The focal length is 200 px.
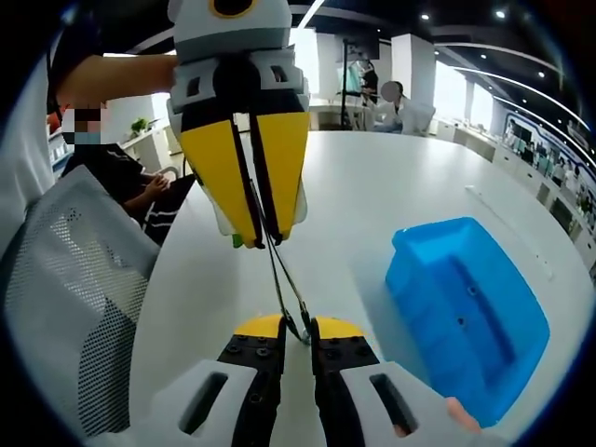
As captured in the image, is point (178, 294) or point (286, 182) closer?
point (286, 182)

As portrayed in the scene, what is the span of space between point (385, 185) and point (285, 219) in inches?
11.76

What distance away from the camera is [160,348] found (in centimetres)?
11.0

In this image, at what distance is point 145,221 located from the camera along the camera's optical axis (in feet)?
1.95

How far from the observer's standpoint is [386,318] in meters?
0.14

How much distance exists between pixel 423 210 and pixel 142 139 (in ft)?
11.06

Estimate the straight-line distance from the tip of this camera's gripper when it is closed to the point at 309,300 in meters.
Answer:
0.03

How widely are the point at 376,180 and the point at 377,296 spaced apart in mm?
234

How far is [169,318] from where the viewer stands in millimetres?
135

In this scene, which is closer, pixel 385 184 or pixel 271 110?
pixel 271 110

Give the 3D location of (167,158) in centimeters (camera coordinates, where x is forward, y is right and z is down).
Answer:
(259.4, -220.2, -115.6)

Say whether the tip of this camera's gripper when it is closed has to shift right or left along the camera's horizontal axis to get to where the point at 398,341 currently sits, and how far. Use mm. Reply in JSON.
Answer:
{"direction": "right", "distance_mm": 71}

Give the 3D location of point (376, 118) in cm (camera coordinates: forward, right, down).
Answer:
(187.4, 87.2, -124.6)

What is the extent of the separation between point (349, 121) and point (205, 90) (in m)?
2.29

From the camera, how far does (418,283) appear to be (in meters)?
0.12

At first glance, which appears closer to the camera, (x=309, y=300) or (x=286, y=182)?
(x=286, y=182)

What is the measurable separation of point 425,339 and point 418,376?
0.100ft

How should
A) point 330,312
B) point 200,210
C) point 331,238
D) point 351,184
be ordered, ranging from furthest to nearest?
1. point 351,184
2. point 200,210
3. point 331,238
4. point 330,312

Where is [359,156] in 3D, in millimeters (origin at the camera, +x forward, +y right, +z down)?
(423, 139, -166)

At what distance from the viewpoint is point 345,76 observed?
1334 millimetres

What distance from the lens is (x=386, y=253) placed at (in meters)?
0.19

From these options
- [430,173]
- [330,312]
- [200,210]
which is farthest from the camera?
[430,173]

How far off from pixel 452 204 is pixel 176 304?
412 mm

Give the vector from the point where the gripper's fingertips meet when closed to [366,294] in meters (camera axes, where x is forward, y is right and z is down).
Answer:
(0.031, 0.053, -0.005)

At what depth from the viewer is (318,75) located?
120.00 inches

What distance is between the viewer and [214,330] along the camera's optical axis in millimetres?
132

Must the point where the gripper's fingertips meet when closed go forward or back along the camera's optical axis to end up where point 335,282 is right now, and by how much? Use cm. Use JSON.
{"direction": "forward", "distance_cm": 4.3}
